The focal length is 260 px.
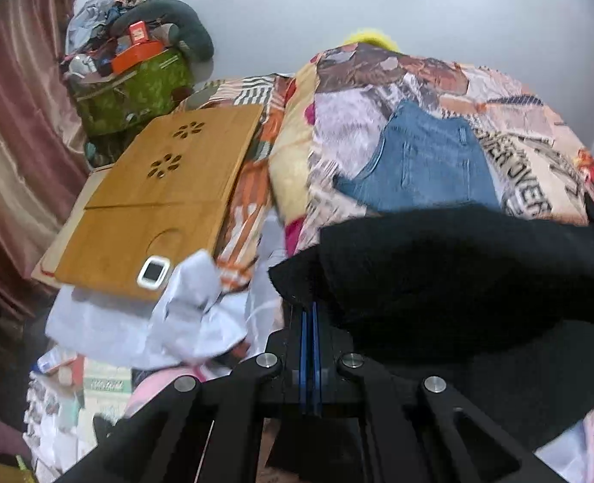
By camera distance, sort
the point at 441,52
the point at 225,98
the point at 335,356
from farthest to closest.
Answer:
the point at 441,52, the point at 225,98, the point at 335,356

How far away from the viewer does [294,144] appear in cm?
43.7

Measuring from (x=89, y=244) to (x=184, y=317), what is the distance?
267mm

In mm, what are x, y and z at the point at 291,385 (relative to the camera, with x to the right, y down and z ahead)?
(-2, 44, 73)

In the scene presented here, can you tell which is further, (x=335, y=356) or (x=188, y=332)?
(x=188, y=332)

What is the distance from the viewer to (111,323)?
36.4 cm

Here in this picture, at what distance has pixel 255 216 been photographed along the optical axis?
41.5 cm

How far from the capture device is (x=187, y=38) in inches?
38.68

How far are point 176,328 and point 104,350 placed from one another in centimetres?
23.6

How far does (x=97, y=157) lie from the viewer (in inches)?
44.66

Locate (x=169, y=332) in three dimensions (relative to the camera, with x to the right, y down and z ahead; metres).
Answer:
(-0.141, 0.099, 0.253)

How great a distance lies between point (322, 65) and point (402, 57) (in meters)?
0.222

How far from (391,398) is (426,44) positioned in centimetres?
160.3

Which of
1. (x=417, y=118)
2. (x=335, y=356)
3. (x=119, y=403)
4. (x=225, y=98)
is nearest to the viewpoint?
(x=335, y=356)

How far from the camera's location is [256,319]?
27.1cm

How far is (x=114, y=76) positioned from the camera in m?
0.831

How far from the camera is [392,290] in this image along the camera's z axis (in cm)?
13.5

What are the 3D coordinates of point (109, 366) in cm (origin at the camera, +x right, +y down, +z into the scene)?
(-32.0, 20.8, 32.3)

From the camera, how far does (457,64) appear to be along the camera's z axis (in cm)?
52.9

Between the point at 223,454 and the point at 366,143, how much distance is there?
18.03 inches

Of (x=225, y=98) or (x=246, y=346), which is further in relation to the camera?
(x=225, y=98)

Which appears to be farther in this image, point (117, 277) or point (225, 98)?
point (225, 98)

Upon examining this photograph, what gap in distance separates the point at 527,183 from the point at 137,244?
0.608 meters
